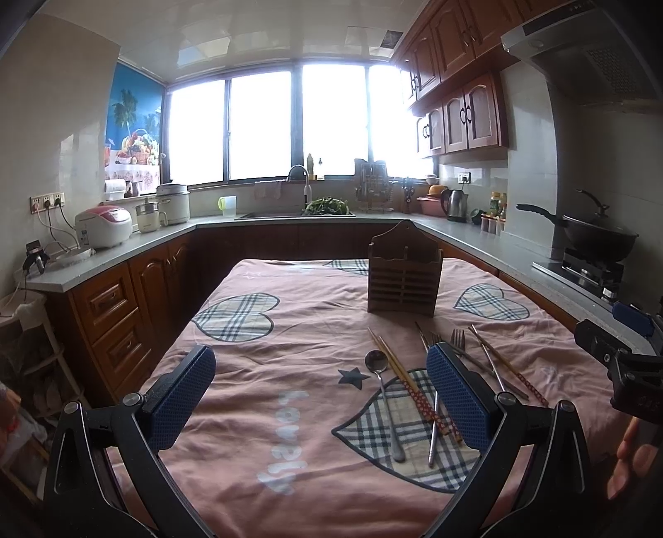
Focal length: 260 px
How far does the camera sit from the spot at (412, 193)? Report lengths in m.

1.839

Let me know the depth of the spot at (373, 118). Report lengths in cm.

202.7

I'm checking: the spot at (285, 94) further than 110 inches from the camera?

No

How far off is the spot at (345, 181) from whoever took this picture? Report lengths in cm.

201.1

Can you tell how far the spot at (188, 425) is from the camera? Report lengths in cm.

23.0

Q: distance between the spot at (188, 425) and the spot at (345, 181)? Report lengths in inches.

80.3

